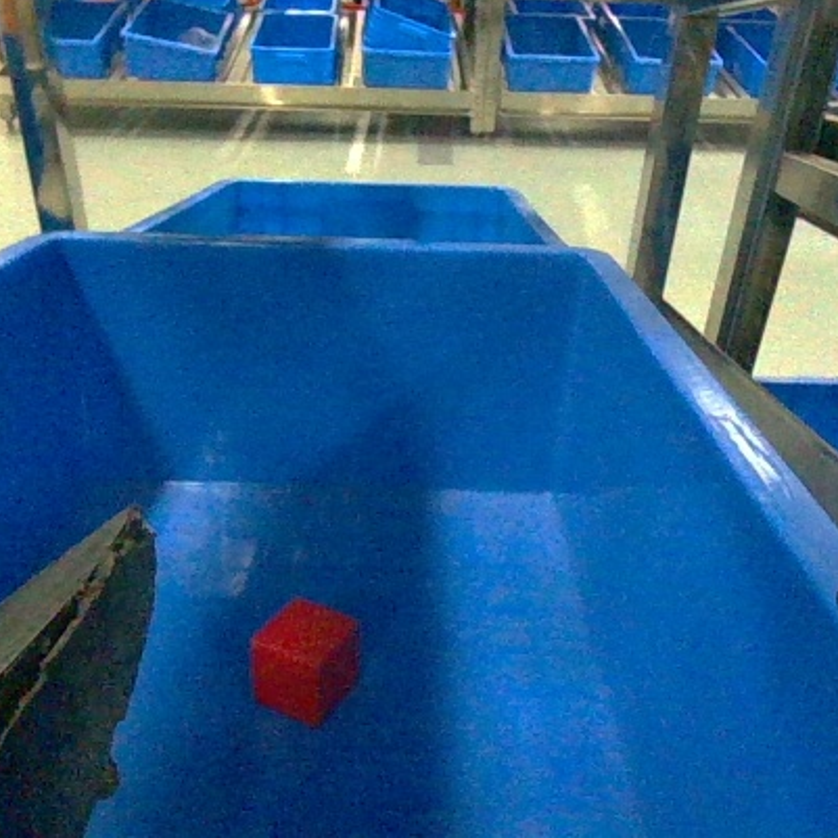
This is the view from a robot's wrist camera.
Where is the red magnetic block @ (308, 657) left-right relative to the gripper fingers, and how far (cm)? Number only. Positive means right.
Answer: -6.5
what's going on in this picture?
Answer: a red cube sits in a blue plastic bin, with a dark worn gripper finger at the left and more blue bins on metal racks in the background.
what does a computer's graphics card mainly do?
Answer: renders images for the display
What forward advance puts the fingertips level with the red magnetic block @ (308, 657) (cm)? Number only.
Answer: 17.2
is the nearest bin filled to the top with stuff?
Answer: no, it's mostly empty.
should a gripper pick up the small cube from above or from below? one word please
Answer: above
